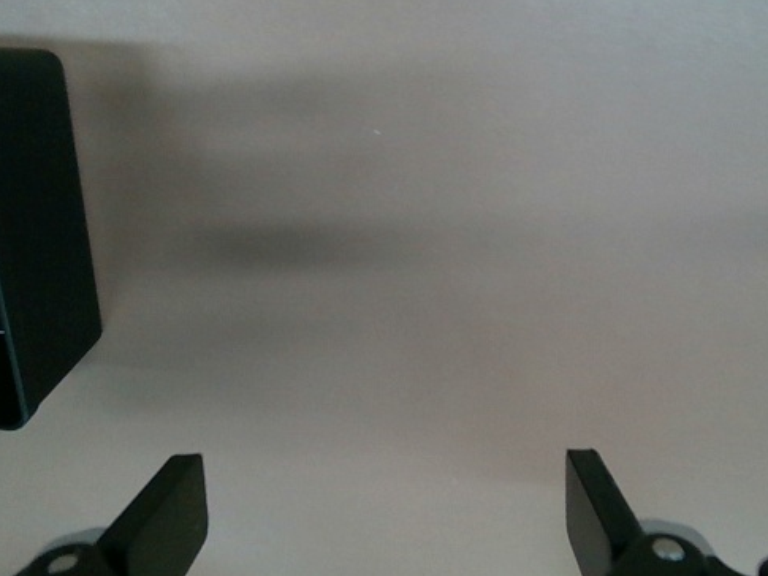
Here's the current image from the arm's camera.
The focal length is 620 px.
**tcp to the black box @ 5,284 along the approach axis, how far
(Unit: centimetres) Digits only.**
18.9

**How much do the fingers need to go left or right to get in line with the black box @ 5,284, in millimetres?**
229 to the left

